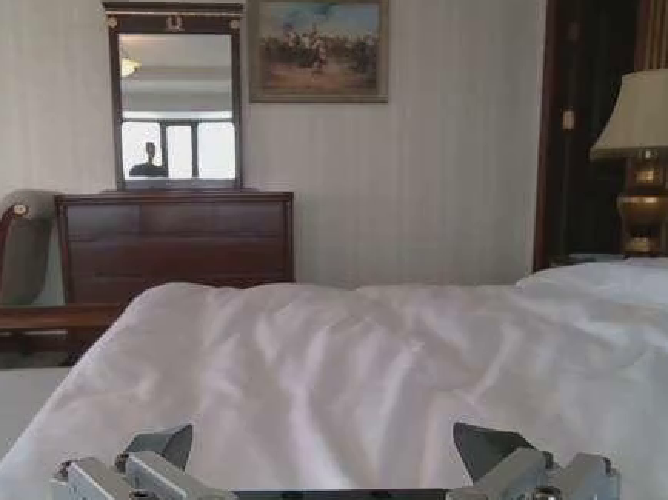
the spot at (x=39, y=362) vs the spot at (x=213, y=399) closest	the spot at (x=213, y=399)
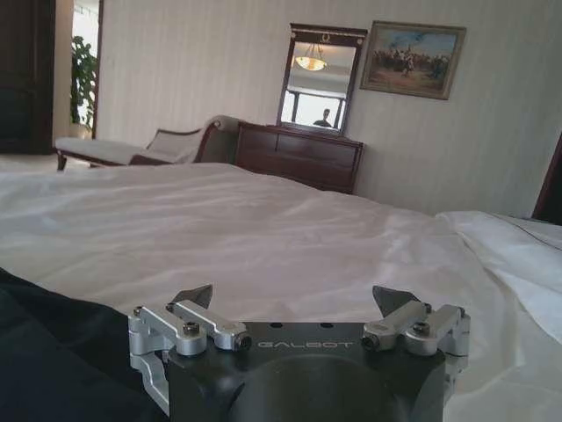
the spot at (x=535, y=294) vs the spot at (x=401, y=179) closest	the spot at (x=535, y=294)
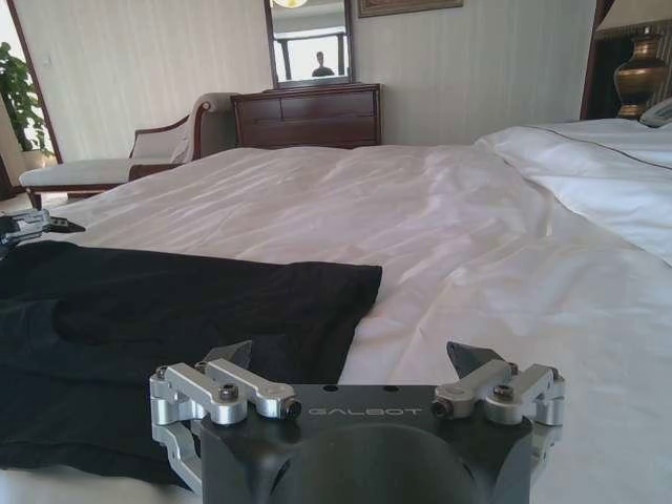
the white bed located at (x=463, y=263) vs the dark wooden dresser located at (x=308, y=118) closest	the white bed
